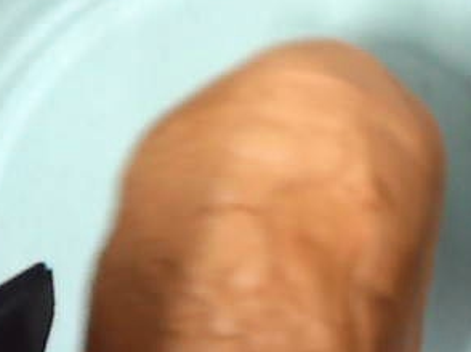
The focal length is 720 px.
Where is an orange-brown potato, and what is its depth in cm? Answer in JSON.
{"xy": [268, 256], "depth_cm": 9.8}
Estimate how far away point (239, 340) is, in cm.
9.7
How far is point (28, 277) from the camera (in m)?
0.118
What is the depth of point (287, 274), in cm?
9.7
